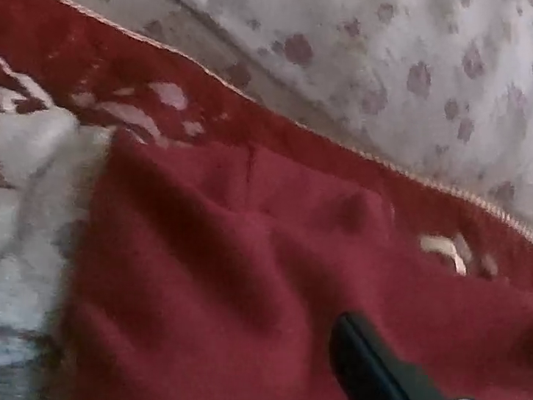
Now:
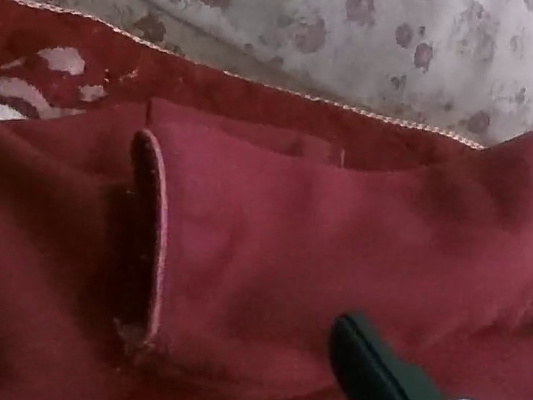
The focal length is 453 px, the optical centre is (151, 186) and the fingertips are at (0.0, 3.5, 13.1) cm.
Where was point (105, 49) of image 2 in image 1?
[200, 89]
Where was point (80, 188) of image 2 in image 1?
[217, 216]
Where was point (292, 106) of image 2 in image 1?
[351, 161]
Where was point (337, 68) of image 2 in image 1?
[391, 132]
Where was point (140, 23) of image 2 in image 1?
[229, 69]
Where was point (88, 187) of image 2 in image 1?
[222, 215]
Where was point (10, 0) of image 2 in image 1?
[115, 28]
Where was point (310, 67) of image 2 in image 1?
[369, 128]
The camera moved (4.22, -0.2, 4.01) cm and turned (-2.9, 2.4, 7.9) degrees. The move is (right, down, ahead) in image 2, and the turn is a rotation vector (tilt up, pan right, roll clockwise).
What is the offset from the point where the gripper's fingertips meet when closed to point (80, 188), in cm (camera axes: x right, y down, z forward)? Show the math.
Match in image 1: (217, 216)
Lens distortion: small
Without the rotation = (217, 216) rotated by (2.9, -2.4, -7.9) degrees = (200, 185)
Disparity in x = 200 − 80 = 120 px
Pixels from centre = 200 − 151 = 49 px
Depth = (focal length × move right − pixels from centre × move ahead) ÷ disparity = (453 × 4.22 − 49 × 4.01) ÷ 120 = (1911.66 − 196.49) ÷ 120 = 1715.17 ÷ 120 = 14.3 cm
Right of the camera = (x − centre x) × depth ÷ focal length = (80 − 151) × 14.3 ÷ 453 = -2.2 cm
Down from the camera = (y − centre y) × depth ÷ focal length = (188 − 186) × 14.3 ÷ 453 = 0.1 cm
From the fingertips = (right, down, depth) − fingertips = (-2.2, 0.1, 14.3) − (0.0, 3.5, 13.1) = (-2.2, -3.4, 1.2) cm
Between the fingers? no
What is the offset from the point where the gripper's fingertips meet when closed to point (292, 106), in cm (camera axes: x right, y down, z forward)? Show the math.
Match in image 1: (351, 161)
Lens distortion: too large to triangulate
Depth ≈ 31.0 cm
Right of the camera ≈ 10.2 cm
Down from the camera ≈ -5.7 cm
From the fingertips = (right, down, depth) − fingertips = (10.2, -5.7, 31.0) − (0.0, 3.5, 13.1) = (10.2, -9.2, 17.9) cm
Between the fingers? no
